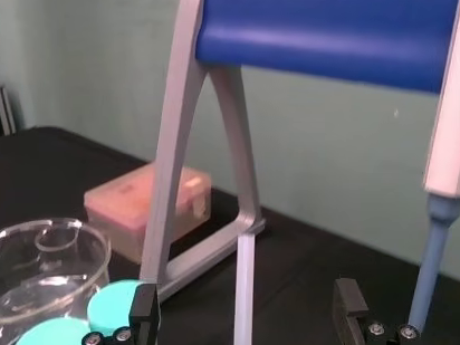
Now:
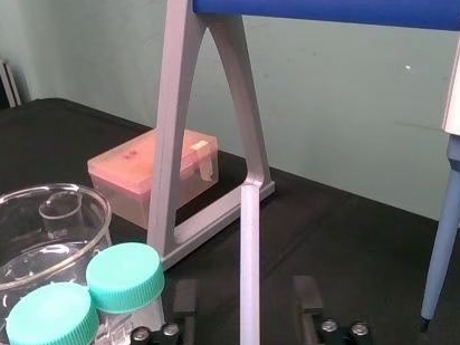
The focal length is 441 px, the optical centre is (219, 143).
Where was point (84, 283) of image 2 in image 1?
[85, 318]
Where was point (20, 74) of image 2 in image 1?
[16, 98]
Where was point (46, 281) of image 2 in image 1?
[48, 316]
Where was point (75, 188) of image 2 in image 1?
[78, 224]
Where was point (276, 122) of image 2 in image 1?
[267, 159]
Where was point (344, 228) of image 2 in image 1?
[331, 269]
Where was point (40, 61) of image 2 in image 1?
[37, 88]
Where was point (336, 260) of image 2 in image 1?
[322, 302]
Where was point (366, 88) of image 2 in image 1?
[356, 131]
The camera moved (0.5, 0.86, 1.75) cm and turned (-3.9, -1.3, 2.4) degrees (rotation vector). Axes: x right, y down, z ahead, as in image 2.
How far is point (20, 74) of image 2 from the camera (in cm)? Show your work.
Same point in image 1: (16, 98)
Lens distortion: small
Without the rotation = (16, 98) rotated by (3.9, 1.3, -2.4) degrees = (24, 76)
Parallax in x = 24 - 20 = 4 px, too small to triangulate
Depth ≈ 165.3 cm
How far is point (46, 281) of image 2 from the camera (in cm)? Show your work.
Same point in image 1: (48, 316)
Lens distortion: small
Without the rotation = (48, 316) rotated by (3.9, 1.3, -2.4) degrees = (70, 287)
Parallax in x = 70 - 46 = 24 px
Pixels from centre = 70 - 219 = -149 px
Depth = (focal length · move right - pixels from centre · move ahead) / parallax = (441 · 0.5 - (-149) · 1.75) / 24 = (220.5 - (-260.75)) / 24 = 481.25 / 24 = 20.1 cm
